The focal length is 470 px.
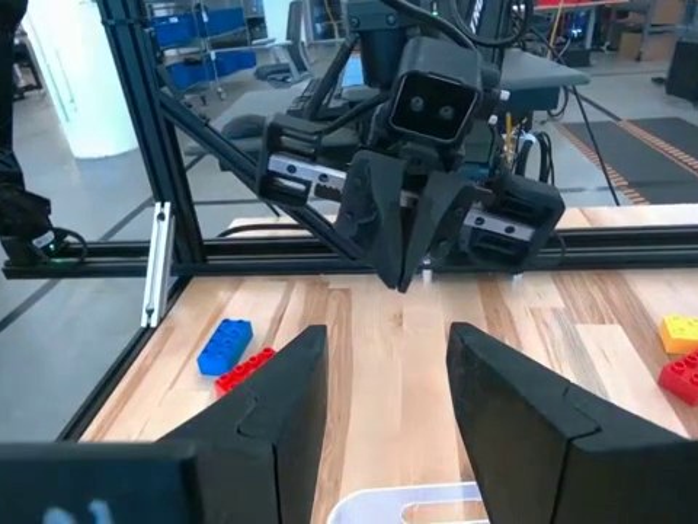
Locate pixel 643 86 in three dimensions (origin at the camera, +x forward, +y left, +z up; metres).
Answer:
(4.854, -3.045, 1.814)

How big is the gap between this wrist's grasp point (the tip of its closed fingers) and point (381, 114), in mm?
194

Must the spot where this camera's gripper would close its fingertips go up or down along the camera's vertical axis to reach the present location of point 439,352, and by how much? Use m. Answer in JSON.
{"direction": "down", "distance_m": 0.070}

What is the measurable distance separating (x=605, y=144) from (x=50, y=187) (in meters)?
4.137

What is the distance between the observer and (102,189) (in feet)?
11.056

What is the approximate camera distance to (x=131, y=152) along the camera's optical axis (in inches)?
162.13

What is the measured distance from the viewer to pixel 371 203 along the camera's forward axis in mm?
260

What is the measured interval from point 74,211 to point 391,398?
321.8cm

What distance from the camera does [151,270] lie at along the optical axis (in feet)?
1.796

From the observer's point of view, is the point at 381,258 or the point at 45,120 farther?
the point at 45,120

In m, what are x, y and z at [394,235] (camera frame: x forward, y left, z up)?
(0.245, -0.024, 0.014)

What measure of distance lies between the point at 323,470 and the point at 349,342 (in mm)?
150

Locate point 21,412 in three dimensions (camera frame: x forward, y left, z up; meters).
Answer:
(1.515, 1.082, -0.496)

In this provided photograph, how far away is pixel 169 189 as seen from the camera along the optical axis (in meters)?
0.559

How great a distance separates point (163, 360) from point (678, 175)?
3332 mm

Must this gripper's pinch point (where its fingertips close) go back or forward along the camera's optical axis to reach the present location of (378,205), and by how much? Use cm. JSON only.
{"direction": "forward", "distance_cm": 14.3}

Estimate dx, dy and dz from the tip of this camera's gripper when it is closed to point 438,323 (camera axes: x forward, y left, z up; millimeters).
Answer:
(388, -85, -46)

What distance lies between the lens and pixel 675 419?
370 millimetres

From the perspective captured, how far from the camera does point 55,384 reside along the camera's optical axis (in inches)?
63.80

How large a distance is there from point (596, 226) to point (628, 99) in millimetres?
4727

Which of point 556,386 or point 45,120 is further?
point 45,120

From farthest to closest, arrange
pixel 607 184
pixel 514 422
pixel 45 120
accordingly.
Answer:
pixel 45 120, pixel 607 184, pixel 514 422

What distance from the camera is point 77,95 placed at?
3.663 metres

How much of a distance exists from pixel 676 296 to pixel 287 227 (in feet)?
1.606

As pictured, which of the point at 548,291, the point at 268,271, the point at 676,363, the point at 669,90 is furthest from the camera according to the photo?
the point at 669,90

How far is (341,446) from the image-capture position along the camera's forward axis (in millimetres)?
373

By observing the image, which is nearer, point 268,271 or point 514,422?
point 514,422
